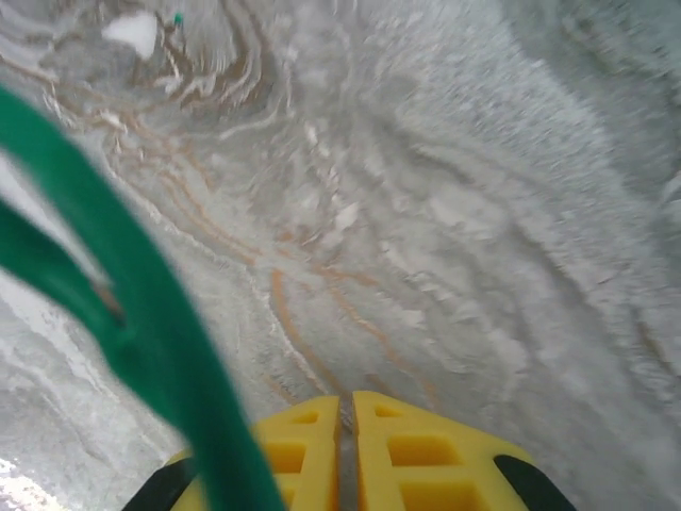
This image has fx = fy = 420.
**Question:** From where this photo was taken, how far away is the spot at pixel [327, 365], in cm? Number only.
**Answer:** 11.3

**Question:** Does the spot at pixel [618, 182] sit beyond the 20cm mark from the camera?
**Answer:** no

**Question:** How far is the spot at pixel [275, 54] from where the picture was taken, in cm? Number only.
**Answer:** 14.6

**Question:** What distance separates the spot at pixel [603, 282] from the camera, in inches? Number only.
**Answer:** 4.8

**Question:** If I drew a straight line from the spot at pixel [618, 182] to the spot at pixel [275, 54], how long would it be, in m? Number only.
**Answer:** 0.122

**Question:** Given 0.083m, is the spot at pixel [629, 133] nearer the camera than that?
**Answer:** no

